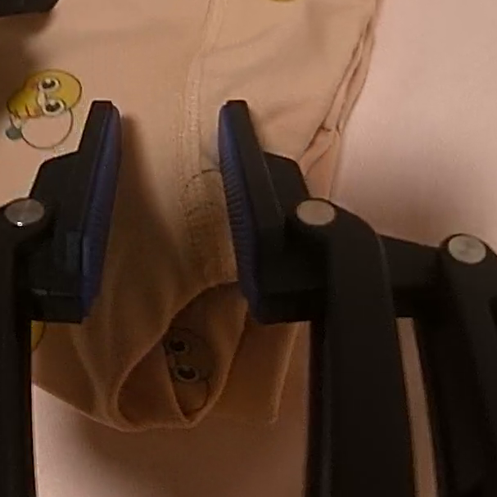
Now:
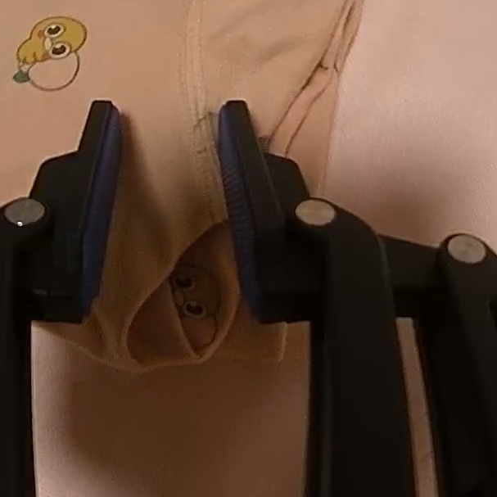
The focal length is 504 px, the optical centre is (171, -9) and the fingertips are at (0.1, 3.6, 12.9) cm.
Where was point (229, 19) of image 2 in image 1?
[230, 80]
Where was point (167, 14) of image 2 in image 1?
[167, 69]
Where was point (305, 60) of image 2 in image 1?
[308, 122]
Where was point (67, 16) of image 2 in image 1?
[62, 70]
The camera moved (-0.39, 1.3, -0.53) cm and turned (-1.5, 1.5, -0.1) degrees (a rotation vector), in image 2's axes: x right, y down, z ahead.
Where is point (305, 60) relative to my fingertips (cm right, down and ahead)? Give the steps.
Same point in image 1: (308, 122)
Lens distortion: too large to triangulate
Estimated depth ≈ 12.6 cm
Right of the camera ≈ 3.5 cm
Down from the camera ≈ 1.8 cm
Offset = (right, down, depth) - fingertips = (3.5, 1.8, 12.6) - (0.1, 3.6, 12.9) = (3.4, -1.8, -0.3) cm
Between the fingers? no
